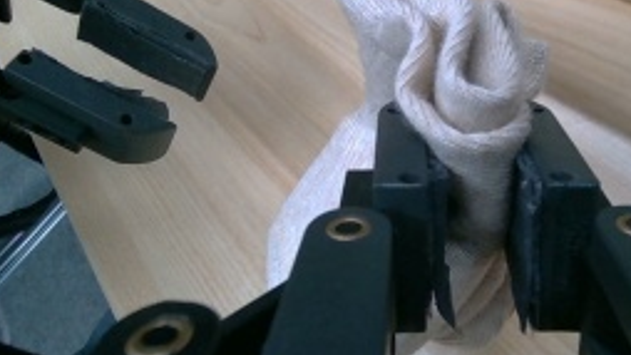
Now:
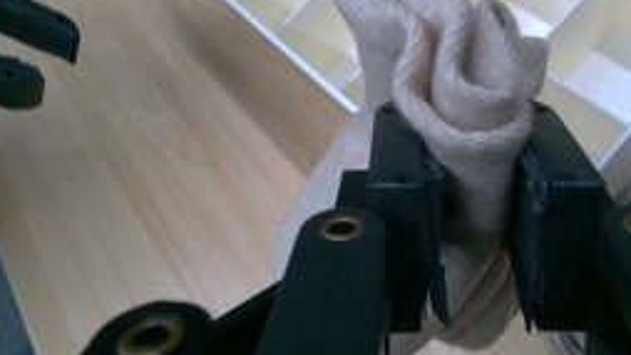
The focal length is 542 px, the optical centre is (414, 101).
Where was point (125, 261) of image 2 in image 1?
[199, 164]
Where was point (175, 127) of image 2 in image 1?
[245, 13]
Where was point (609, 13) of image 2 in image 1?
out of view
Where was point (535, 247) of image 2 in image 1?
on the gripper
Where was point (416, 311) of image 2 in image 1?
on the gripper
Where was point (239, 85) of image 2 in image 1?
out of view
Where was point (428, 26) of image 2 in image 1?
moved
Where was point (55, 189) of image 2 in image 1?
hidden
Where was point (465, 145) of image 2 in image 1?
moved
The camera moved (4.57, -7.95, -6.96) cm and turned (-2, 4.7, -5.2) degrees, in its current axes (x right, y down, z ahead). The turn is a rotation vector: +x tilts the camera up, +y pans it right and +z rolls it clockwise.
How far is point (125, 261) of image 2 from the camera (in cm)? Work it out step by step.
Match in image 1: (199, 164)
Lens distortion: small
Corrected for the turn = (199, 164) rotated by (2, -4.7, 5.2) degrees = (142, 124)
Parallax in y = 124 − 261 = -137 px
Pixels from centre = 124 − 101 = 23 px
Depth = (focal length × move down − pixels from centre × move ahead) ÷ parallax = (542 × (-7.95) − 23 × (-6.96)) ÷ (-137) = (-4308.9 − (-160.08)) ÷ (-137) = -4148.82 ÷ (-137) = 30.3 cm
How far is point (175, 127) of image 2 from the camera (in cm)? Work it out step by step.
Match in image 1: (245, 13)
Lens distortion: small
Corrected for the turn = (245, 13) rotated by (2, -4.7, 5.2) degrees = (203, -27)
Parallax in y = -27 − 127 = -154 px
Pixels from centre = -27 − 101 = -128 px
Depth = (focal length × move down − pixels from centre × move ahead) ÷ parallax = (542 × (-7.95) − (-128) × (-6.96)) ÷ (-154) = (-4308.9 − 890.88) ÷ (-154) = -5199.78 ÷ (-154) = 33.8 cm
